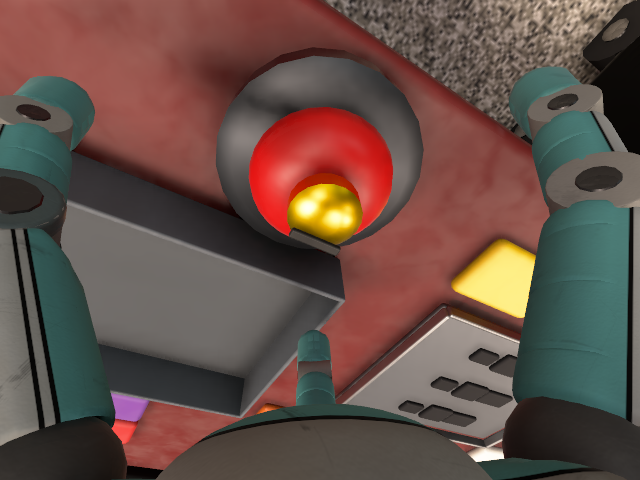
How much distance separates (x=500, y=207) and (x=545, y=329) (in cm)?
20.7

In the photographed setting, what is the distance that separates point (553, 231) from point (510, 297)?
0.791ft

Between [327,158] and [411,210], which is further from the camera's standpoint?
[411,210]

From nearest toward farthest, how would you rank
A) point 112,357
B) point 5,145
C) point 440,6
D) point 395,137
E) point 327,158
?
point 5,145
point 327,158
point 395,137
point 112,357
point 440,6

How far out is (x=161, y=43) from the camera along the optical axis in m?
0.174

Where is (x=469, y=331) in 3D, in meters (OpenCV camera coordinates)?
(0.146, 0.089, 0.327)

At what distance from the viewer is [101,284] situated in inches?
10.73

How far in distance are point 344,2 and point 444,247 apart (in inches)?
33.77

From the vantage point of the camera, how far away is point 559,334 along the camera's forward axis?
6.2cm

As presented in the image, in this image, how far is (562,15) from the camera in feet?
2.961

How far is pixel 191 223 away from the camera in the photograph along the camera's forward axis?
213 millimetres

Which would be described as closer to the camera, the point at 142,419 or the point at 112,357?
the point at 112,357

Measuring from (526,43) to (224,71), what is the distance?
3.565 ft

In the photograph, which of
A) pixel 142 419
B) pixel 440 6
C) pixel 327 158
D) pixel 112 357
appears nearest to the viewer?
pixel 327 158

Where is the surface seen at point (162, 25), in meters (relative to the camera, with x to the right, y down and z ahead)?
(-0.079, -0.108, 0.169)

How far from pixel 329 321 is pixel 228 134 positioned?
20.4cm

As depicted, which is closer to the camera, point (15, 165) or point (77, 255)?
point (15, 165)

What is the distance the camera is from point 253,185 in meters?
0.176

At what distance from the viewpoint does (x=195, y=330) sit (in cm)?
31.4

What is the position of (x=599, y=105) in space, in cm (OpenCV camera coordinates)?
(8.4, -4.0, 10.1)

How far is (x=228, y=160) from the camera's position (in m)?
0.185

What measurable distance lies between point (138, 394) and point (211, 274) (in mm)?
142

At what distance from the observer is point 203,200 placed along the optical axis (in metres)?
0.233
